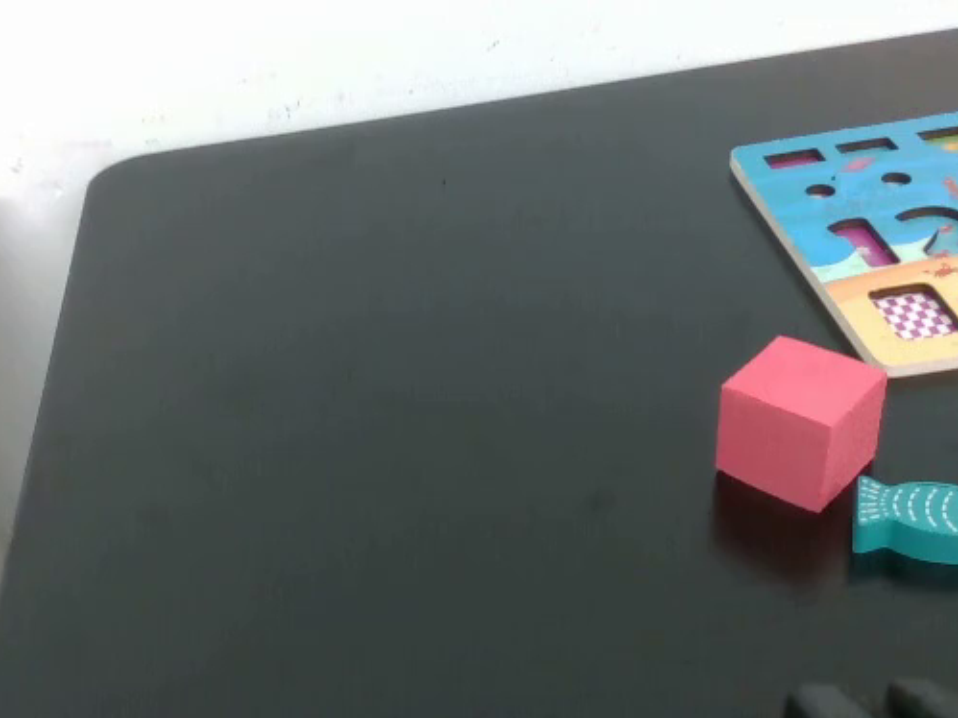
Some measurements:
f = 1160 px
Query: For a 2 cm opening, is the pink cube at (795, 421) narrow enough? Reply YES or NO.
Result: NO
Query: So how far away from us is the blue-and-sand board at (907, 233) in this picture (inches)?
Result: 17.1
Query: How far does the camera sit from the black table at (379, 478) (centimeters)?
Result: 35.4
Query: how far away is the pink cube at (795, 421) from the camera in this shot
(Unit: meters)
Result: 0.313
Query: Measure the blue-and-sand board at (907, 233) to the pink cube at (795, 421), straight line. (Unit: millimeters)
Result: 162
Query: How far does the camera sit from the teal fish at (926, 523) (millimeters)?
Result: 301
